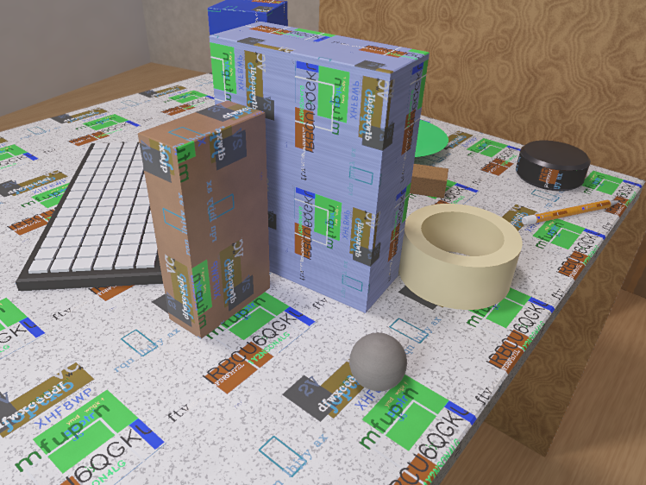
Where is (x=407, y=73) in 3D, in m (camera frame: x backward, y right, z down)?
(-0.382, 0.060, -0.119)

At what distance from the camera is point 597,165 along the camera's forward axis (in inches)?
38.92

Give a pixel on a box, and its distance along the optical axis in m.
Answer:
(210, 211), 0.395 m

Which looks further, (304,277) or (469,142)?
(469,142)

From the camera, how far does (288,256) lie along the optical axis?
1.629ft

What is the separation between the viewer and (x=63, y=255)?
50.5cm

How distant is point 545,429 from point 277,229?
112.8cm

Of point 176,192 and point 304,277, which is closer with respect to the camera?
point 176,192

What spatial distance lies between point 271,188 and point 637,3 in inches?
28.90

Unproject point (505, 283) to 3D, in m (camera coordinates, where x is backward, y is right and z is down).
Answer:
(-0.486, 0.164, 0.037)

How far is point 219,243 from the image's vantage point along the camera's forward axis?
41.7 centimetres

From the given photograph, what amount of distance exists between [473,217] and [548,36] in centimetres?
58.9

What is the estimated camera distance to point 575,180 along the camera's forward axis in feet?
2.20

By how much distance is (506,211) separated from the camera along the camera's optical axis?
2.078 feet

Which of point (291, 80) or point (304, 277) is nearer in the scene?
point (291, 80)

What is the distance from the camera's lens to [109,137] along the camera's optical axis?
772mm

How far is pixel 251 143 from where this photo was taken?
405mm

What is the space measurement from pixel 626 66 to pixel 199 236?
82.3cm

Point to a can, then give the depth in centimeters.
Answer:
(552, 165), 66.3 centimeters
